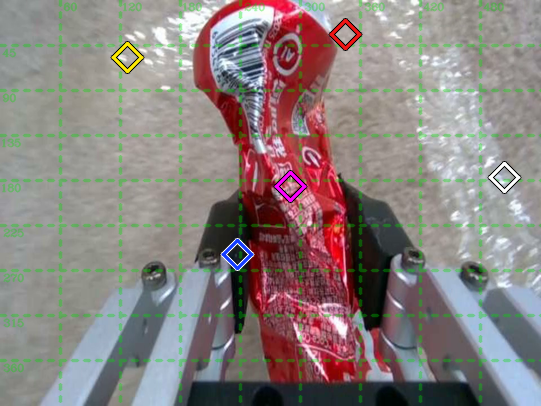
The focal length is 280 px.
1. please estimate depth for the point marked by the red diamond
Approximately 184 mm.
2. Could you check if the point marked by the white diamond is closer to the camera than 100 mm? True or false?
False.
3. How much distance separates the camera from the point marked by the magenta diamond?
Approximately 98 mm.
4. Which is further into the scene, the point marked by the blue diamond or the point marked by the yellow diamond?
The point marked by the yellow diamond.
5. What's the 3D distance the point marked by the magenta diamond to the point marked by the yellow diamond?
Approximately 165 mm.
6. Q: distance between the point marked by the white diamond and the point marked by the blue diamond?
Approximately 165 mm.
